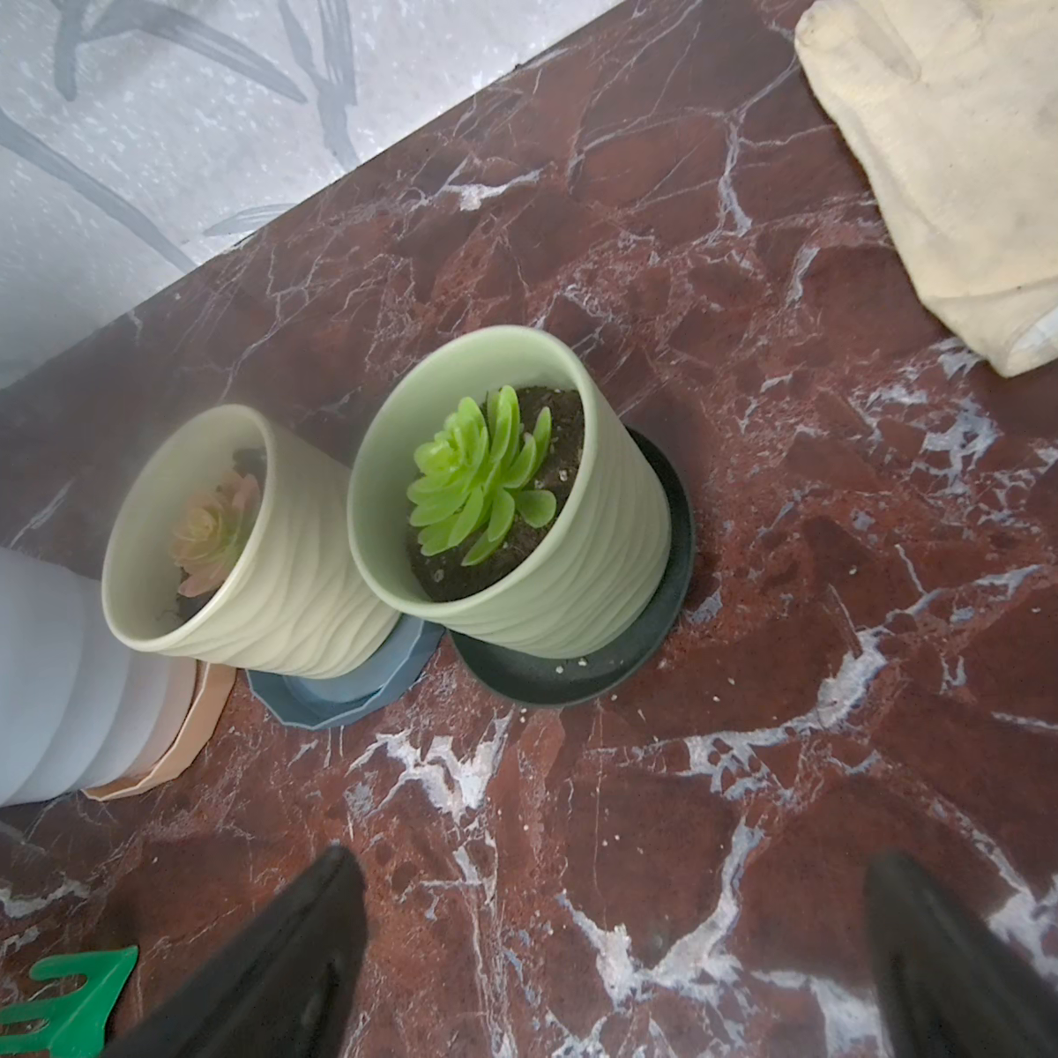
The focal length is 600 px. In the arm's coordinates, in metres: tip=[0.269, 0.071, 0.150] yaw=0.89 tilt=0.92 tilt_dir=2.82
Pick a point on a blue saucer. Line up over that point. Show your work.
Blue saucer: at (305, 703)
Where the gripper would land: (779, 826)
Offset right in the picture ≈ -0.238 m
Offset up in the picture ≈ 0.048 m
Picture right, in the arm's axes = (cos(yaw), sin(yaw)) = (cos(0.89), sin(0.89)) = (0.629, 0.777)
Picture up, in the arm's axes = (-sin(yaw), cos(yaw)) = (-0.777, 0.629)
Move = offset right × picture right + offset up × picture up = -0.238 × (0.629, 0.777) + 0.048 × (-0.777, 0.629) = (-0.187, -0.155) m
New position = tip + move = (0.269, 0.071) + (-0.187, -0.155) = (0.082, -0.084) m
Length of the move = √((-0.187)² + (-0.155)²) = 0.243 m
Lined up already (within 0.02 m)? 0.243 ≥ 0.02, so no
